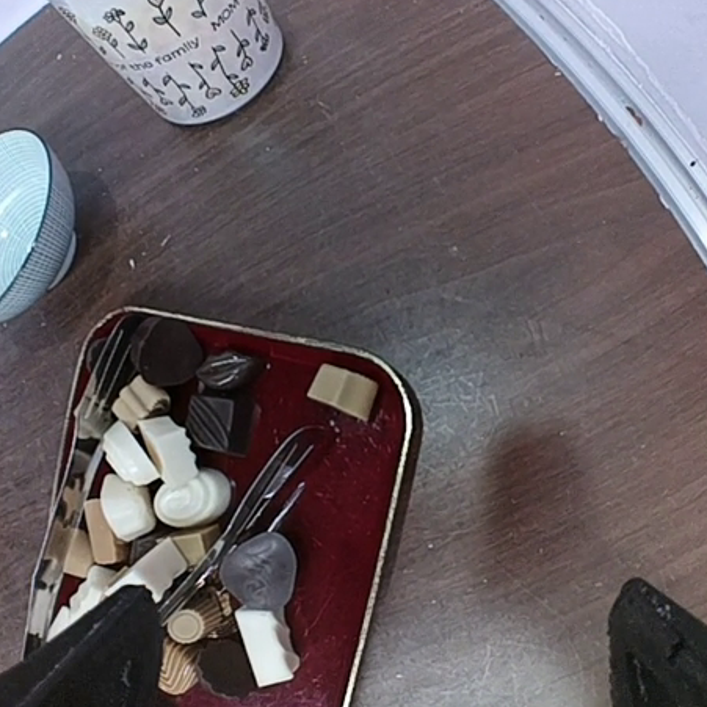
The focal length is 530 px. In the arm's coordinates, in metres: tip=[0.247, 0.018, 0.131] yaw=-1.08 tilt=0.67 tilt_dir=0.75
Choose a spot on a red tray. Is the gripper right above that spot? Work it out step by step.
Red tray: pixel (340, 524)
Going straight down, the gripper lands at: (440, 533)
Gap right in the image ≈ -0.041 m
Gap up in the image ≈ 0.005 m
Image right, in the arm's axes = (cos(yaw), sin(yaw)) = (cos(-1.08), sin(-1.08)) = (0.471, -0.882)
Image up, in the arm's axes = (-sin(yaw), cos(yaw)) = (0.882, 0.471)
Move = gap right × image right + gap up × image up = -0.041 × (0.471, -0.882) + 0.005 × (0.882, 0.471) = (-0.015, 0.039) m
Target = tip + move = (0.247, 0.018) + (-0.015, 0.039) = (0.232, 0.057) m
Length of the move = √((-0.015)² + 0.039²) = 0.042 m
Lined up (within 0.02 m)? 0.042 ≥ 0.02, so no
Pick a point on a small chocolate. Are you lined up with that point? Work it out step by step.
Small chocolate: pixel (166, 351)
Going straight down, the gripper lands at: (440, 533)
Gap right in the image ≈ -0.116 m
Gap up in the image ≈ 0.079 m
Image right, in the arm's axes = (cos(yaw), sin(yaw)) = (cos(-1.08), sin(-1.08)) = (0.471, -0.882)
Image up, in the arm's axes = (-sin(yaw), cos(yaw)) = (0.882, 0.471)
Move = gap right × image right + gap up × image up = -0.116 × (0.471, -0.882) + 0.079 × (0.882, 0.471) = (0.015, 0.140) m
Target = tip + move = (0.247, 0.018) + (0.015, 0.140) = (0.262, 0.158) m
Length of the move = √(0.015² + 0.140²) = 0.141 m
Lined up (within 0.02 m)? 0.141 ≥ 0.02, so no
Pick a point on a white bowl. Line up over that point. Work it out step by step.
White bowl: pixel (2, 242)
Going straight down, the gripper lands at: (440, 533)
Gap right in the image ≈ -0.250 m
Gap up in the image ≈ 0.152 m
Image right, in the arm's axes = (cos(yaw), sin(yaw)) = (cos(-1.08), sin(-1.08)) = (0.471, -0.882)
Image up, in the arm's axes = (-sin(yaw), cos(yaw)) = (0.882, 0.471)
Move = gap right × image right + gap up × image up = -0.250 × (0.471, -0.882) + 0.152 × (0.882, 0.471) = (0.016, 0.292) m
Target = tip + move = (0.247, 0.018) + (0.016, 0.292) = (0.263, 0.310) m
Length of the move = √(0.016² + 0.292²) = 0.292 m
Lined up before moving (within 0.02 m)? 0.292 ≥ 0.02, so no
